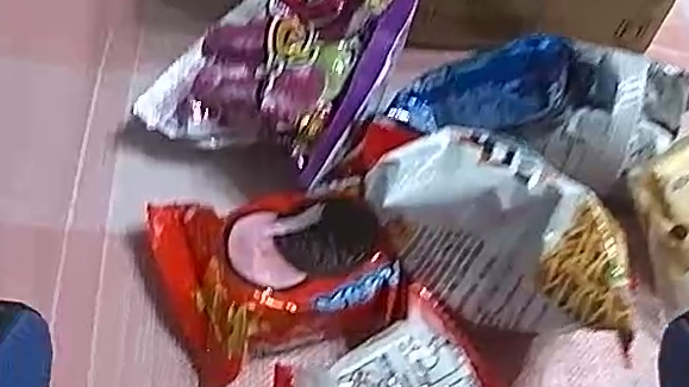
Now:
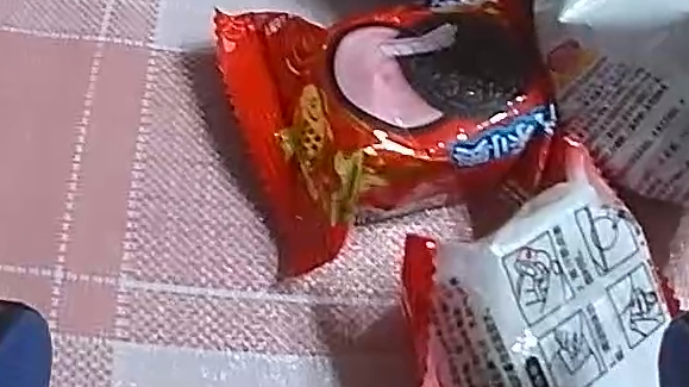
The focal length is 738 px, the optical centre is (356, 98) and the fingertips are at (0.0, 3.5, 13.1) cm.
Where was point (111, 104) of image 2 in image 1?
[76, 273]
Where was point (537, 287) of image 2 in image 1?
out of view
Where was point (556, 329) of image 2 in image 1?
out of view
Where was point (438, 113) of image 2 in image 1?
[303, 276]
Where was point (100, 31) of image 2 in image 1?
[67, 219]
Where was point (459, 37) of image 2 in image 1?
[325, 215]
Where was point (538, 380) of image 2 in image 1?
out of view
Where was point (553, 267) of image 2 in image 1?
[382, 383]
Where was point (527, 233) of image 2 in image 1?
[359, 360]
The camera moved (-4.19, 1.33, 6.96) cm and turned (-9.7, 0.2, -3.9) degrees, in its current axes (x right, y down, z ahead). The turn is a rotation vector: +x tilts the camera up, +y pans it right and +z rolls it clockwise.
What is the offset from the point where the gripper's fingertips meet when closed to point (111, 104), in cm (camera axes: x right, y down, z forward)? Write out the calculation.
Match in image 1: (76, 273)
Lens distortion: too large to triangulate
Estimated depth ≈ 19.9 cm
Right of the camera ≈ -6.9 cm
Down from the camera ≈ 0.2 cm
Offset = (right, down, depth) - fingertips = (-6.9, 0.2, 19.9) - (0.0, 3.5, 13.1) = (-6.9, -3.3, 6.8) cm
Is that point where the fingertips would close? no
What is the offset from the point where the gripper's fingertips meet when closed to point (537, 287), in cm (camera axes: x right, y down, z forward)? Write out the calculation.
Match in image 1: out of view, so can't triangulate
Estimated depth ≈ 15.2 cm
Right of the camera ≈ 3.9 cm
Down from the camera ≈ 4.1 cm
Offset = (right, down, depth) - fingertips = (3.9, 4.1, 15.2) - (0.0, 3.5, 13.1) = (3.9, 0.6, 2.1) cm
Is that point where the fingertips would close? no
